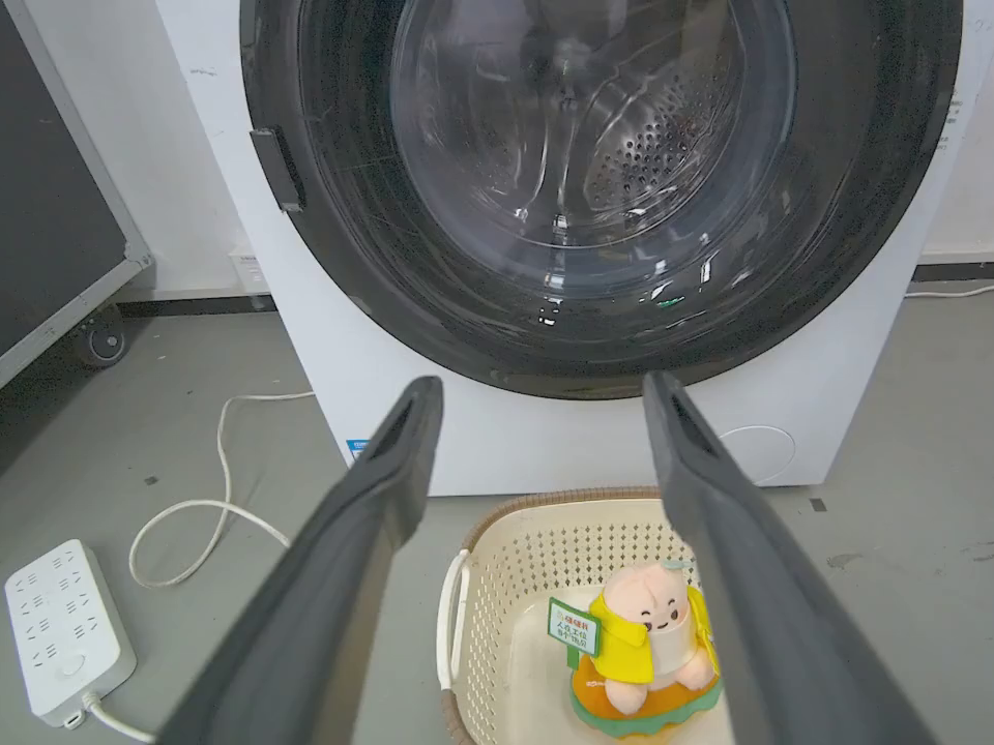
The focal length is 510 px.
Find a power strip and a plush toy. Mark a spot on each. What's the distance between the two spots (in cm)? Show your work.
Power strip: at (76, 653), depth ≈ 53.3 cm
Plush toy: at (655, 663), depth ≈ 41.8 cm
Difference in the image plane ≈ 61.7 cm
Depth difference = 53.3 - 41.8 = 11.5 cm
Distance = sqrt(difference in the image plane^2 + depth difference^2) = sqrt(61.7^2 + 11.5^2) = 62.8 cm
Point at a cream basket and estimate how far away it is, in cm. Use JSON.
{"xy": [545, 549], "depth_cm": 53.6}
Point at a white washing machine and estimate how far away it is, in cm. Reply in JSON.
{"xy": [577, 192], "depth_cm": 46.0}
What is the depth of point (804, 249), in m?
0.403
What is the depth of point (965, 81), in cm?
35.8
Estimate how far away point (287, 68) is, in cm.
34.0
